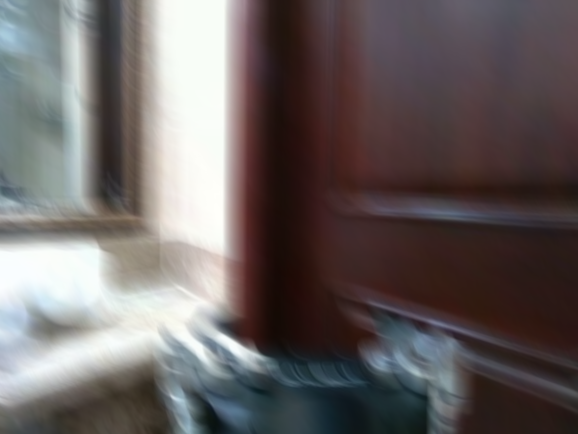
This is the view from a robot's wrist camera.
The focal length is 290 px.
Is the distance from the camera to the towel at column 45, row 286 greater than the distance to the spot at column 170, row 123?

No

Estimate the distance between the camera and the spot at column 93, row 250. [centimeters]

65.9 cm

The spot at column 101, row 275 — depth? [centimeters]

66.1 cm

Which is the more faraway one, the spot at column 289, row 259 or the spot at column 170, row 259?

The spot at column 170, row 259

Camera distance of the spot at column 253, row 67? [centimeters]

61.6 cm

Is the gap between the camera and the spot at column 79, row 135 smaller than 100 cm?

No

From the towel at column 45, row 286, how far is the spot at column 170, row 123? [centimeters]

51.9 cm

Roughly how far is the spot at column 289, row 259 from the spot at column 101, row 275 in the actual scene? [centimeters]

42.7 cm

